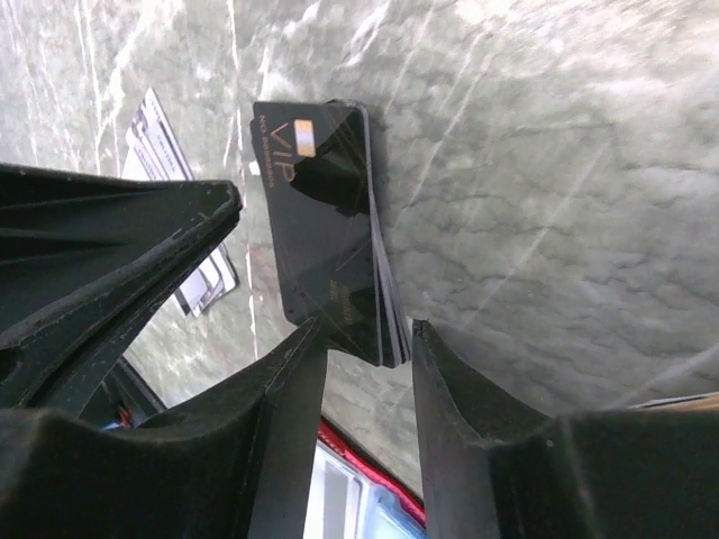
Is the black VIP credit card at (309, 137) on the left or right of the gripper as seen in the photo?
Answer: left
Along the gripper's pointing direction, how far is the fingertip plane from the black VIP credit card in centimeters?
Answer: 4.5
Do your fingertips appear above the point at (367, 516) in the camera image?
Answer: yes
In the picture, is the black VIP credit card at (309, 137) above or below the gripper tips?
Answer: above
